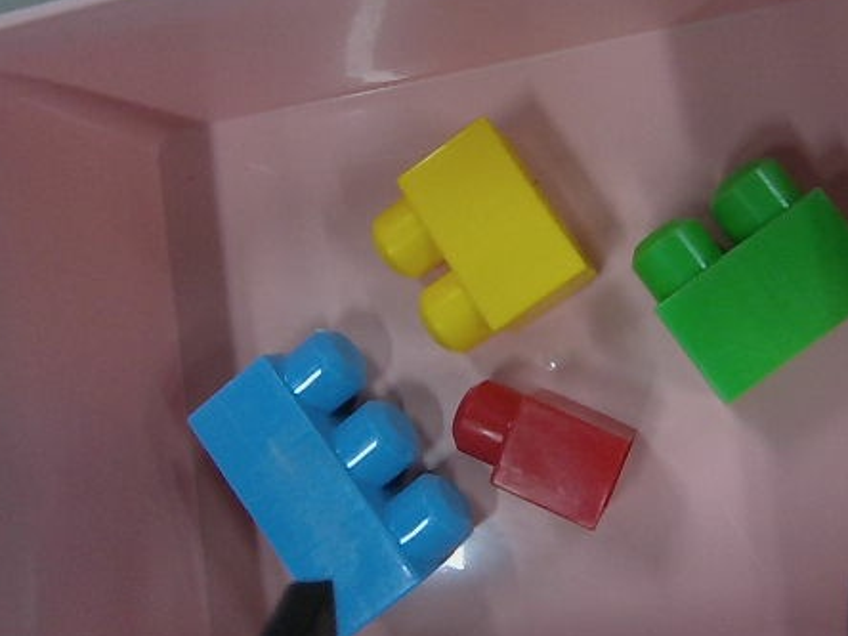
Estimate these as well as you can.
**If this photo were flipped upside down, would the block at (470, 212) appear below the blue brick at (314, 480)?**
yes

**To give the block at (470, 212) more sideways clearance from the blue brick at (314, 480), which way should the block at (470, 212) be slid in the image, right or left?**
right

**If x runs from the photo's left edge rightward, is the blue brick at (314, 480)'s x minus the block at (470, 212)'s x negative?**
yes

